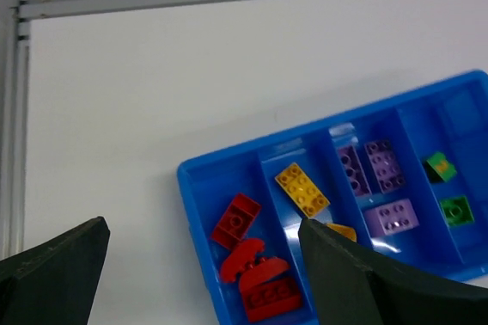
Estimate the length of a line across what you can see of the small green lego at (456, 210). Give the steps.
Actual size ≈ 3.2 cm
Edges: (452, 198), (461, 224)
Apparent size = sqrt((461 - 452)^2 + (224 - 198)^2) = 28 px
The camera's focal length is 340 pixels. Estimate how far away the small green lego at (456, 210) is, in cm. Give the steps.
Distance = focal length * actual size / apparent size = 340 * 3.2 / 28 = 38.9 cm
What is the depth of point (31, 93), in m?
0.460
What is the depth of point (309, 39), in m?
0.454
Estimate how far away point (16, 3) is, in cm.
53.1
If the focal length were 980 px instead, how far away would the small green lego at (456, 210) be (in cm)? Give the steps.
Distance = focal length * actual size / apparent size = 980 * 3.2 / 28 = 112.0 cm
